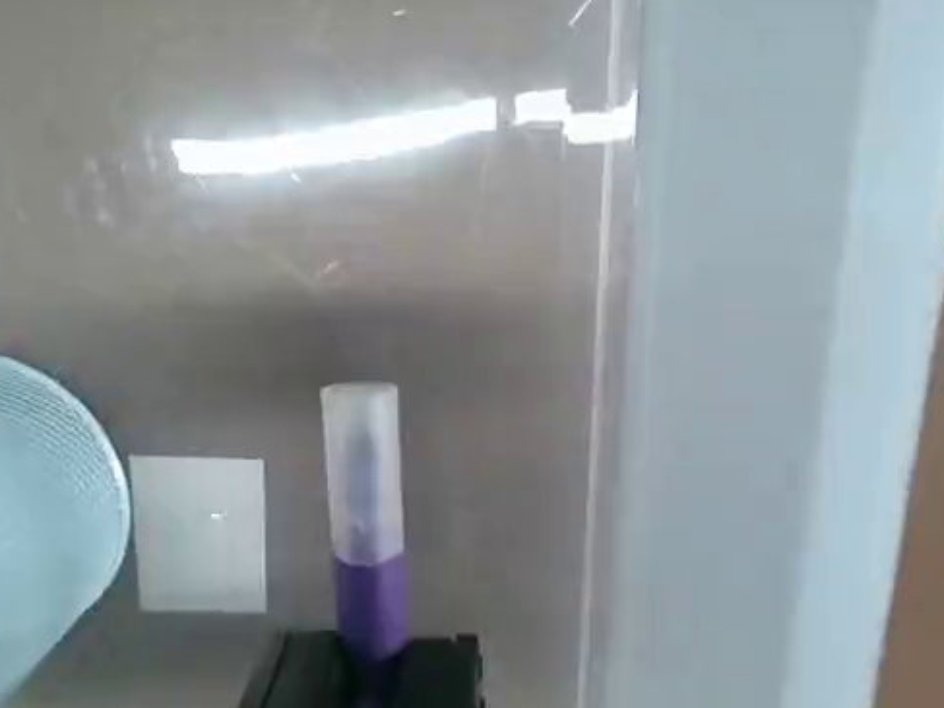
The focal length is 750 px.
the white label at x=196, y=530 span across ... 3.5cm
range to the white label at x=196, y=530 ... 20.4cm
